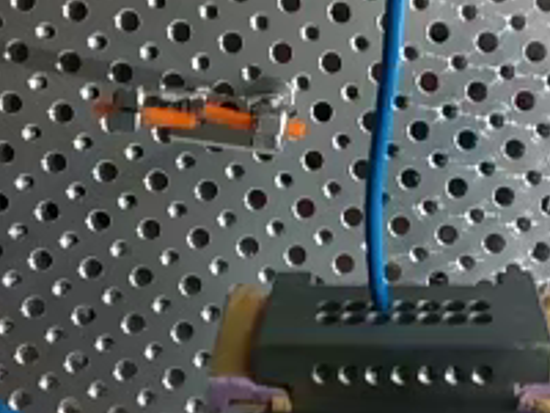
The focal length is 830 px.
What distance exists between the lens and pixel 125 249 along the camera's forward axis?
0.353 meters

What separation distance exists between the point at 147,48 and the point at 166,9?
17 millimetres

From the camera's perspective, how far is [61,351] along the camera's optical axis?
355mm

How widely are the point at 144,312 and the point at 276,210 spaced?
6.9 centimetres

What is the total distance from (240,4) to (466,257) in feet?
0.446

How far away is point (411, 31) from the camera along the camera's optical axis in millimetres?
322

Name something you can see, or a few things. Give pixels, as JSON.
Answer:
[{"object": "rigid connector", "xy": [389, 373]}]

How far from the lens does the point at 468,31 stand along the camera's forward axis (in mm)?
318

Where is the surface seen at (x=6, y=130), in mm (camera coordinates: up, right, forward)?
(30, -103, 342)

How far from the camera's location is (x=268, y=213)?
0.337m

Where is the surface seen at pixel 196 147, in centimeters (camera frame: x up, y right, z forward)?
(2.3, -3.0, 33.1)

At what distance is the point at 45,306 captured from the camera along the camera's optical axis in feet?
1.158

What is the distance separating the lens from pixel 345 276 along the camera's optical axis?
0.340 m

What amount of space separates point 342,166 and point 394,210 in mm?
28

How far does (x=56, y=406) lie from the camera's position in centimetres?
35.9
